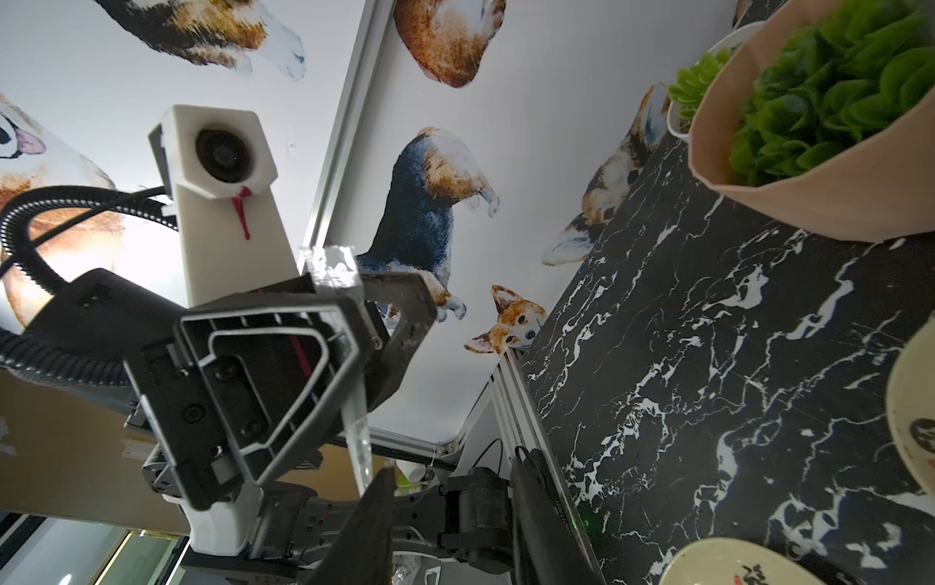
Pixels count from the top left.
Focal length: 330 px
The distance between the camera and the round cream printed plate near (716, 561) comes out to 0.246 meters.
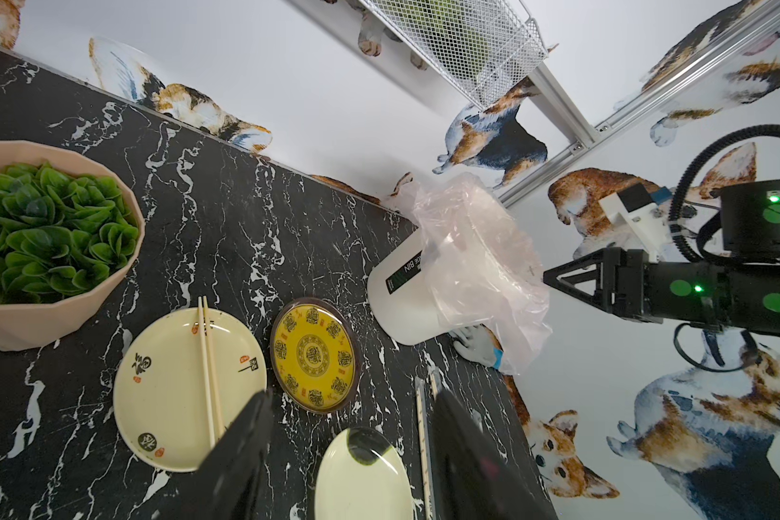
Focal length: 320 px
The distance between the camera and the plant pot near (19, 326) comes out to 0.224 meters.
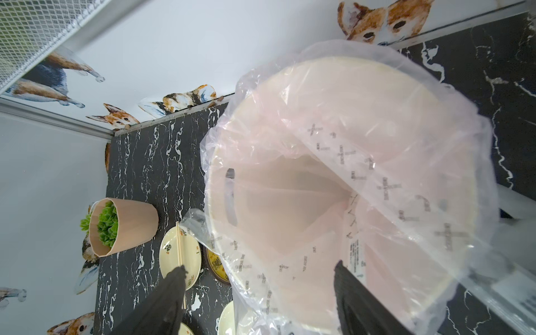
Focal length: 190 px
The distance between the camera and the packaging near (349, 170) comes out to 0.152 meters.
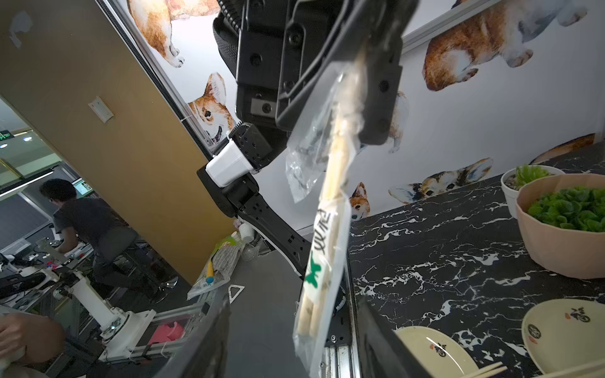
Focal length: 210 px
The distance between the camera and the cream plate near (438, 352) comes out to 0.366 meters.
